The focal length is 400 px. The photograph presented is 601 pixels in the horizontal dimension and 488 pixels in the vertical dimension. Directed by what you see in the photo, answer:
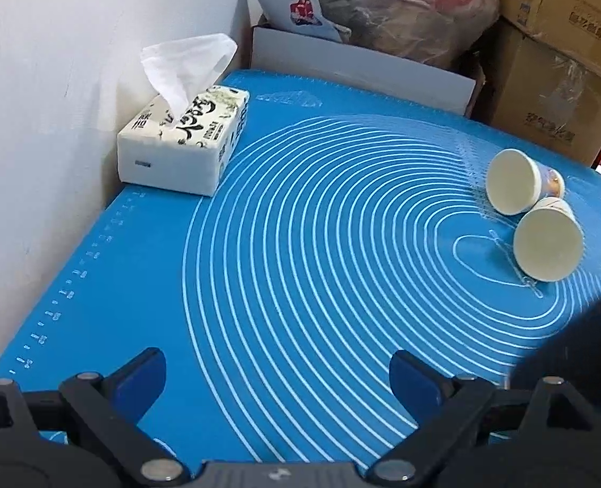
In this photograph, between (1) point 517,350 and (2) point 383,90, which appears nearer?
(1) point 517,350

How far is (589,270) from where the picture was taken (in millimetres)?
357

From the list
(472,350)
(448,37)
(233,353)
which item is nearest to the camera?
(233,353)

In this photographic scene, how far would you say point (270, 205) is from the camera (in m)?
0.34

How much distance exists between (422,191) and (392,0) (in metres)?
0.38

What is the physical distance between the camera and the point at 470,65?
0.65 m

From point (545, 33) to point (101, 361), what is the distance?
0.67 m

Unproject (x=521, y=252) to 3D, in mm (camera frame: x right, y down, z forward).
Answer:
(204, 6, 327)

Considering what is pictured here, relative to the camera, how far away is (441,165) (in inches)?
17.74

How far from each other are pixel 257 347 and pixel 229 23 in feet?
1.60

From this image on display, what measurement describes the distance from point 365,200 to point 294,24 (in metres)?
0.36

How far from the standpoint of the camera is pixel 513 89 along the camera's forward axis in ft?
1.97

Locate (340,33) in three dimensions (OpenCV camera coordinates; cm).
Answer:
(6.5, -32.6, 55.1)

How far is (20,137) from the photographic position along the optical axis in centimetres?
20.2

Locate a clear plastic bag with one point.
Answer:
(406, 1)

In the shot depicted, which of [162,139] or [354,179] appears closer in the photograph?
[162,139]

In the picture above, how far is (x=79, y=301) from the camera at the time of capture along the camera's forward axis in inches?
9.29

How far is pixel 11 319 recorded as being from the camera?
223 mm
